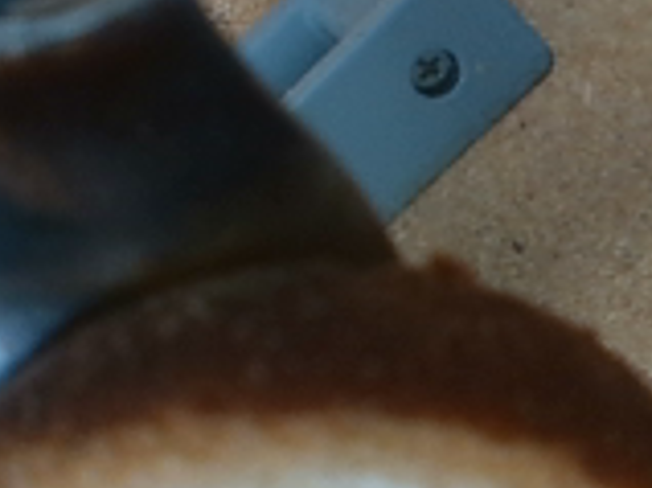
Is pixel (342, 96) more in the foreground than pixel (485, 268)? Write 1 for yes and 0 for no.

1

is pixel (465, 59) nearer to camera compared to pixel (608, 88)
Write 1 for yes and 0 for no.

1

Depth difference? pixel (440, 215) vs. pixel (510, 92). Roughly is fine.

71mm

Find the depth of pixel (428, 219). Roughly is fine.

246mm

Please determine how far apart pixel (510, 92) and pixel (440, 215) are. Roughly is fine.

72mm

Determine the distance from pixel (465, 59) to pixel (485, 268). Roughly is fine.

84mm

